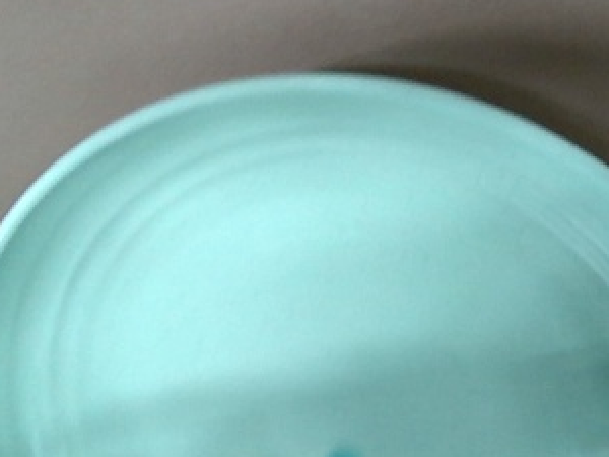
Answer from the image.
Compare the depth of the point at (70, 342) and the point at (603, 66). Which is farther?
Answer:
the point at (70, 342)
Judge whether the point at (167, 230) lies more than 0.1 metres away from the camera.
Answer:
yes
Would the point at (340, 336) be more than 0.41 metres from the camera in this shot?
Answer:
no
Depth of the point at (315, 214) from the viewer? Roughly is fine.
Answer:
around 0.17 metres
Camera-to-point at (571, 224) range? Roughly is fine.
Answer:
around 0.15 metres
